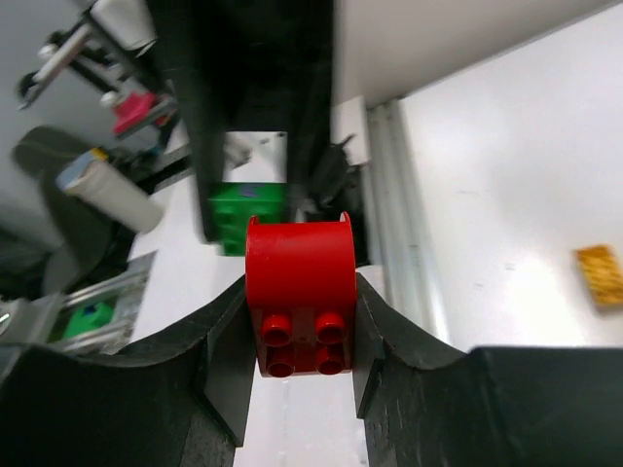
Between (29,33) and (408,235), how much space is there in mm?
2237

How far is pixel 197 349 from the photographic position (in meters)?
0.075

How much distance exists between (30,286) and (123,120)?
1.988 meters

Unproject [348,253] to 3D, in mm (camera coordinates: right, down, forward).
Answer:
(8, 7, 110)

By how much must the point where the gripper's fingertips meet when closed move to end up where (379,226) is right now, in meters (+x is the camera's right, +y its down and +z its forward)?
(0.095, -0.026, 0.429)

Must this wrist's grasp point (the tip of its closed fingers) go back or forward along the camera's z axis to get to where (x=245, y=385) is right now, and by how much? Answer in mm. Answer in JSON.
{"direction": "back", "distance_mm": 37}

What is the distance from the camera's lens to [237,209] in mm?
171

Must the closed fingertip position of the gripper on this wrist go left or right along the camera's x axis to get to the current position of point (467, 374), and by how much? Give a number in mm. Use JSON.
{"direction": "right", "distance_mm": 20}

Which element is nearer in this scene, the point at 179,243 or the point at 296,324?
the point at 296,324

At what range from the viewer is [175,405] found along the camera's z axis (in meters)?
0.061

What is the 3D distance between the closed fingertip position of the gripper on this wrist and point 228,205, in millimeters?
52

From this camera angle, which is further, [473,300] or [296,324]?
[473,300]

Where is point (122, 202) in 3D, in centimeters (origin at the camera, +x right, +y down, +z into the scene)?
(-43.4, -6.1, 83.1)

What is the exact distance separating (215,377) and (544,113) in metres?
0.594

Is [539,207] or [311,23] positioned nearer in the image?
[311,23]

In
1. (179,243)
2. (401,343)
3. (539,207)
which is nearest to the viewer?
(401,343)

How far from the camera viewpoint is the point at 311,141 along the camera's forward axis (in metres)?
0.171

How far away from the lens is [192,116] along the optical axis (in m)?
0.166

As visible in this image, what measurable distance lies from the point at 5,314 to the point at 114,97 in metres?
0.783

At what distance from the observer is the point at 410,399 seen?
5.0cm

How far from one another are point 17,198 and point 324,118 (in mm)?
3007

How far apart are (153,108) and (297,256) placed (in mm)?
1384

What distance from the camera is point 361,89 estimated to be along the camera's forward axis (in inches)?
29.52

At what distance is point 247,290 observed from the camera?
0.113m

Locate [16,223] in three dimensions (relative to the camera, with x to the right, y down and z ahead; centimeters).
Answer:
(-206.6, -5.0, 256.4)

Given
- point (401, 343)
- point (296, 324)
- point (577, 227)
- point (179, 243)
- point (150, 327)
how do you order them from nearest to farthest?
point (401, 343) < point (296, 324) < point (577, 227) < point (150, 327) < point (179, 243)

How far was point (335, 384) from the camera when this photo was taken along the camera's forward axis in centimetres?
46.2
